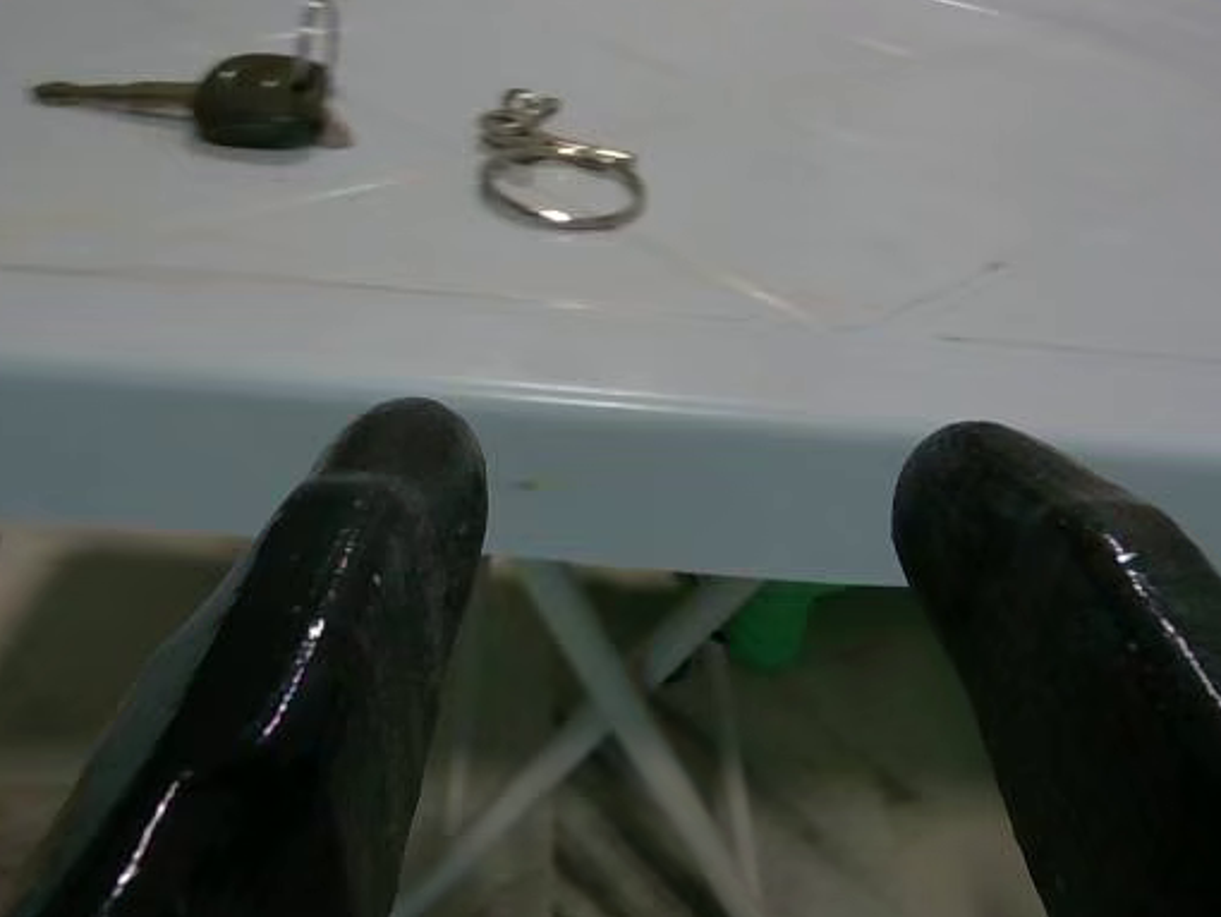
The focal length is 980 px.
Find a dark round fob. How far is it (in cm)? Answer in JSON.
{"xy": [262, 99], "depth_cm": 24.6}
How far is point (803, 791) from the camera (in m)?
0.91
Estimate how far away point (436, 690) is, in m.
0.09
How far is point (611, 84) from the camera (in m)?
0.31
